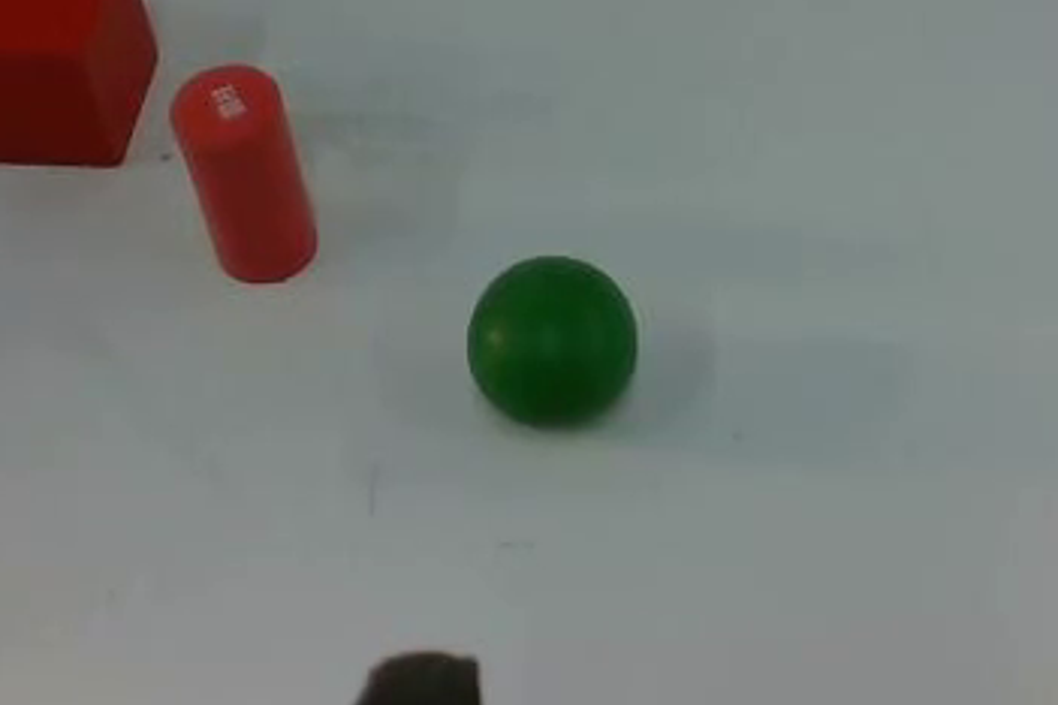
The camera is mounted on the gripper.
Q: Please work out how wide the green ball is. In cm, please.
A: Roughly 4.3 centimeters
